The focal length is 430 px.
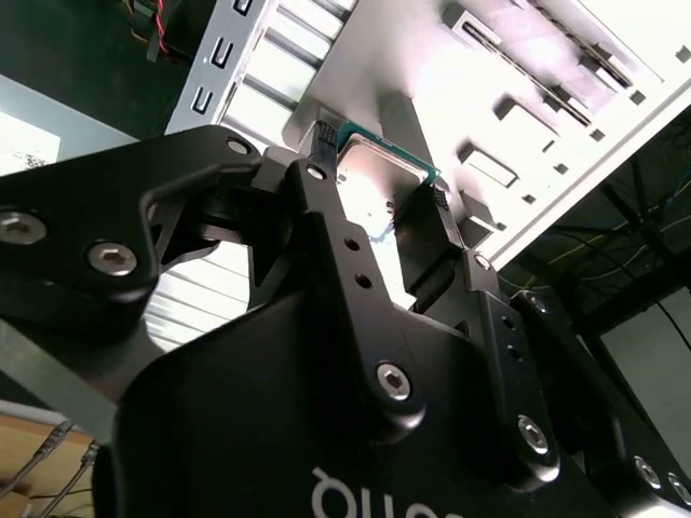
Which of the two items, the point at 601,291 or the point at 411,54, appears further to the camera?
the point at 601,291

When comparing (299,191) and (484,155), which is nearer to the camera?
(299,191)

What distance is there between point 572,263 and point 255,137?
5.063 feet

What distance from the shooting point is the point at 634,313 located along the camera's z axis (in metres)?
1.293

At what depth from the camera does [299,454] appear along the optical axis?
0.059 metres

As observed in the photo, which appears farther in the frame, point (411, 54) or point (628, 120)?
point (628, 120)

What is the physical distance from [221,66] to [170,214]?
10.4cm

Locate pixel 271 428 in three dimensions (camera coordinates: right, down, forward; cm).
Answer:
(-1.0, 2.4, 6.0)

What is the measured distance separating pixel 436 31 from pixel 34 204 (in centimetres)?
31.9

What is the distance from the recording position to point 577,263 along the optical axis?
5.231ft

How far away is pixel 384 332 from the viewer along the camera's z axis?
0.076 meters

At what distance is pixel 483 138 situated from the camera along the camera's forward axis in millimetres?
372

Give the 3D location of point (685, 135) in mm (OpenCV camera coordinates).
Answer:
(1023, -365, 1265)

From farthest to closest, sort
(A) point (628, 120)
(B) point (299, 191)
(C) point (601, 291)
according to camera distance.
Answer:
(C) point (601, 291) > (A) point (628, 120) > (B) point (299, 191)

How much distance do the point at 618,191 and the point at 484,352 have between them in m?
1.528

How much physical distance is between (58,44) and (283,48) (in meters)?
0.155

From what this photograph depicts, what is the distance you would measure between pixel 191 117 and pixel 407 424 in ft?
0.535

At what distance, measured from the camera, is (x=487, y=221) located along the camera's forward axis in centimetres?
38.9

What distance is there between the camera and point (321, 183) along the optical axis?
109mm

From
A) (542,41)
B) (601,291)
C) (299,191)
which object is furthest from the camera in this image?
(601,291)

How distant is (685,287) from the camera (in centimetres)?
119.4

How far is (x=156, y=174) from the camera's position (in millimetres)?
84

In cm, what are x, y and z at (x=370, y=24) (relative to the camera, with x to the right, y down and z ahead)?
(2.0, -17.1, 31.1)
